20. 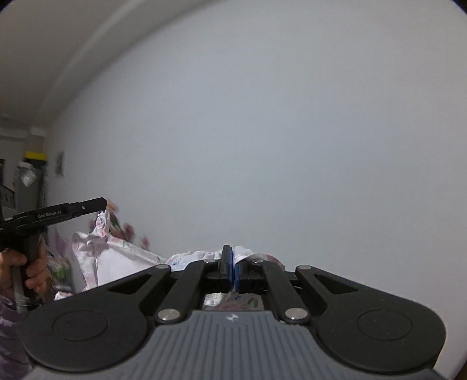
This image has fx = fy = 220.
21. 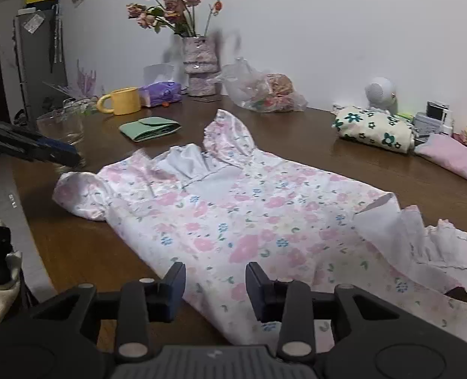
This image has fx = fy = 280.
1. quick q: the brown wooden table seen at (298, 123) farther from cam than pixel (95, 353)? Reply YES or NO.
YES.
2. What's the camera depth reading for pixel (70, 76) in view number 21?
About 242 centimetres.
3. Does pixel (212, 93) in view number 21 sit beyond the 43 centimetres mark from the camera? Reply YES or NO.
YES.
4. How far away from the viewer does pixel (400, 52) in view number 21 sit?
About 57 centimetres.
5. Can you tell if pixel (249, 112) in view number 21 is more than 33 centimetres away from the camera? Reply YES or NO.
YES.
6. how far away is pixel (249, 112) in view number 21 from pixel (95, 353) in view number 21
About 75 centimetres.
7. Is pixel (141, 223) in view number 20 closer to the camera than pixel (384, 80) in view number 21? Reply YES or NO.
NO.
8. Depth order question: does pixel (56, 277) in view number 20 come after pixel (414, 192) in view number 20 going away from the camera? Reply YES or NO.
YES.
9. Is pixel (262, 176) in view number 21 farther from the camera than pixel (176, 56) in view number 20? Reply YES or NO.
NO.
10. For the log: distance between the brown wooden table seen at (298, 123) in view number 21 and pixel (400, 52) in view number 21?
About 36 centimetres.
